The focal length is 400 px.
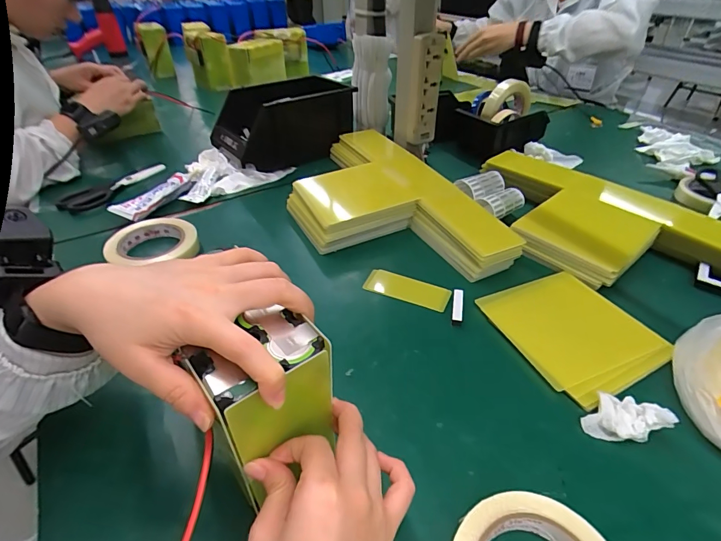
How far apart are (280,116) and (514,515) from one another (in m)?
0.647

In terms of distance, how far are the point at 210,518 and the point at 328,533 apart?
0.144 meters

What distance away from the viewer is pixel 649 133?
827mm

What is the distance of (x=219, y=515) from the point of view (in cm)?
29.6

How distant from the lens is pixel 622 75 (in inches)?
43.79

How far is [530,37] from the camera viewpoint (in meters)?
1.016

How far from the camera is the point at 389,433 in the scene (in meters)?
0.354

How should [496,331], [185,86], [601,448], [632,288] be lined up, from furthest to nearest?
1. [185,86]
2. [632,288]
3. [496,331]
4. [601,448]

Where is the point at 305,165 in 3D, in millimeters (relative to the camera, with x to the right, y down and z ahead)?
(-108, -203, 780)

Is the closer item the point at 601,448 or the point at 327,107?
the point at 601,448

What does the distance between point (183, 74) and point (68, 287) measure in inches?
53.61

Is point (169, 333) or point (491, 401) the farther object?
point (491, 401)

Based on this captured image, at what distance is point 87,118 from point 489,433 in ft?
2.583

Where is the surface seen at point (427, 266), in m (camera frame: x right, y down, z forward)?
(0.087, -0.005, 0.525)

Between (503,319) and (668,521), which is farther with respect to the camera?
(503,319)

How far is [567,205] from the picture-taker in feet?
1.890

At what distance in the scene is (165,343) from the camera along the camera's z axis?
0.229 m

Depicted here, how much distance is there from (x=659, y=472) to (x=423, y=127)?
1.903 ft

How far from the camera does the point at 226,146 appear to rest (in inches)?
28.08

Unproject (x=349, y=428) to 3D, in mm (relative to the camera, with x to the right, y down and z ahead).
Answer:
(-7, 101, 257)

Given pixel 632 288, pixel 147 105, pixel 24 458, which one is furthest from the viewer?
pixel 24 458

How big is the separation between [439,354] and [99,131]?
68.5cm

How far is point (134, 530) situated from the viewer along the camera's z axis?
0.297 meters
